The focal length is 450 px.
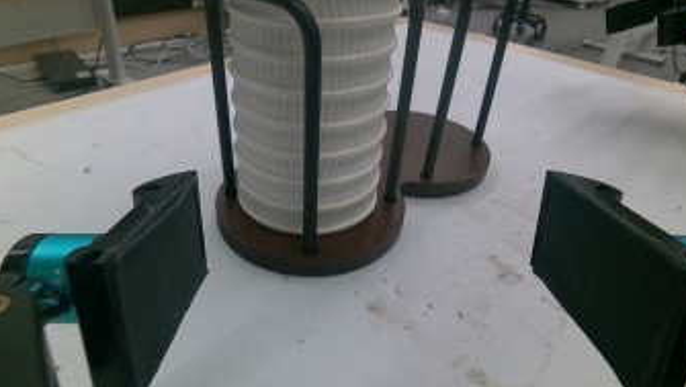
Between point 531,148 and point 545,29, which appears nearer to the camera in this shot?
point 531,148

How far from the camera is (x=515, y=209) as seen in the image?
0.282 metres

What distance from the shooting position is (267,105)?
0.628 ft

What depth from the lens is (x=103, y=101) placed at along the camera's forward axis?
38.9 centimetres

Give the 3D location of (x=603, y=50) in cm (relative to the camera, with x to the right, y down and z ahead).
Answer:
(176.3, -97.4, 304.8)

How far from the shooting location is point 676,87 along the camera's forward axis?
564 millimetres

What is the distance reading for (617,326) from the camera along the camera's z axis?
80 millimetres

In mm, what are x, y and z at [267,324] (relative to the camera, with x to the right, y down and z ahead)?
(-34, 58, 195)

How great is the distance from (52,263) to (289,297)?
14.3cm

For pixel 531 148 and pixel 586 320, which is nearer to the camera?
pixel 586 320

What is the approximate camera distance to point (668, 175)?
1.108ft

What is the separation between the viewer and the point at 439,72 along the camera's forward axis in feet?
1.611

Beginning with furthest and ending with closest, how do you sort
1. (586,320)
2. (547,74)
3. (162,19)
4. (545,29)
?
1. (545,29)
2. (162,19)
3. (547,74)
4. (586,320)

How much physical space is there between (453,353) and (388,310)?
34 millimetres

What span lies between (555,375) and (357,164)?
124 mm

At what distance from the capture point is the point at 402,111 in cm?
22.9

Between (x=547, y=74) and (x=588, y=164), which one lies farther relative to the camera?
(x=547, y=74)

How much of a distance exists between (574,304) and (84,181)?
0.905 ft

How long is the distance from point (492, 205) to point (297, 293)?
0.469 ft

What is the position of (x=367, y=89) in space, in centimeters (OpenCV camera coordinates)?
(1.0, -4.5, 19.3)

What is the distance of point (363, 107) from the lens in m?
0.198

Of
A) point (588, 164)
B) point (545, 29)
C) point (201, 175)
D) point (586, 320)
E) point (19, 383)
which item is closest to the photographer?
point (19, 383)

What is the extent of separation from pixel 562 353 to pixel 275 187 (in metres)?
0.148
